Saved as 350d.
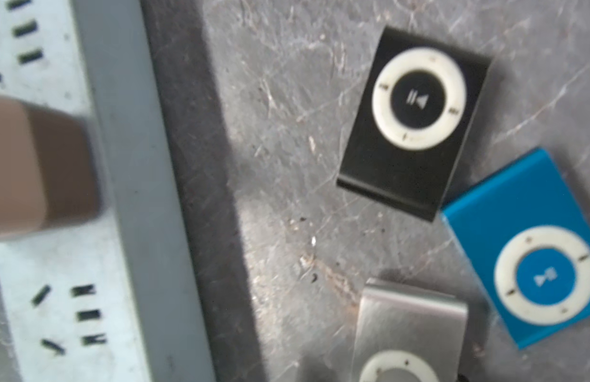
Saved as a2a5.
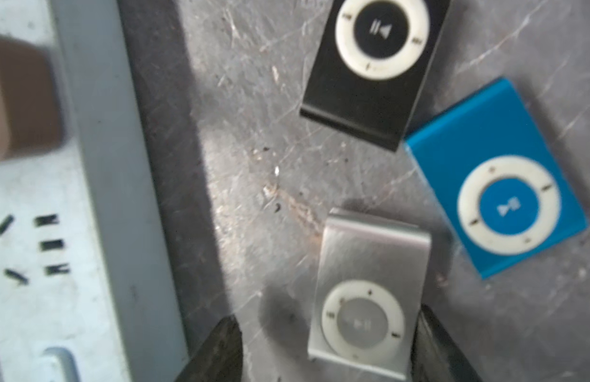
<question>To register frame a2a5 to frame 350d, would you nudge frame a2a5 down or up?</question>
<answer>Down</answer>
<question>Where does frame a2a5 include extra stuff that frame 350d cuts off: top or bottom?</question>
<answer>Bottom</answer>
